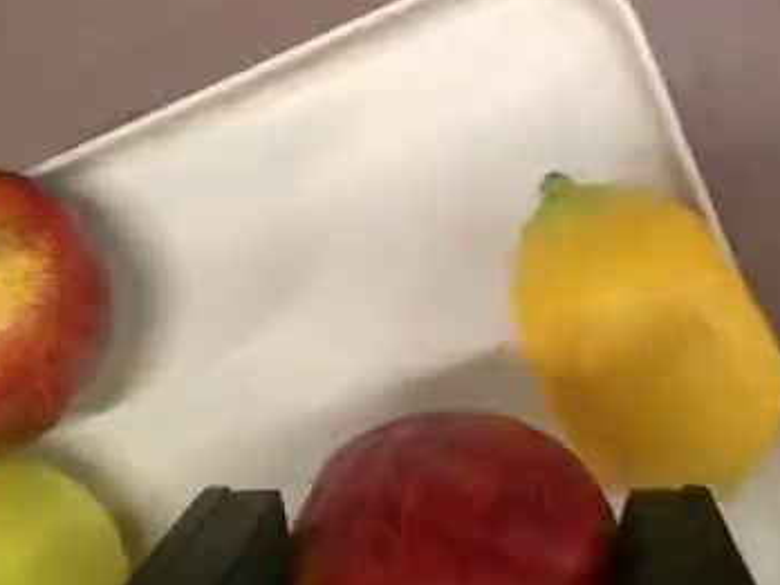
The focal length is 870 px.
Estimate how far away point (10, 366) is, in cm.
21.0
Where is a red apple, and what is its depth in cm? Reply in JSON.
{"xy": [444, 581], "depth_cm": 12.3}
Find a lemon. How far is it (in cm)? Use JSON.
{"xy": [648, 330], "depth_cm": 19.6}
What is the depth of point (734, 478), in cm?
20.8
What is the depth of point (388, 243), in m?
0.260
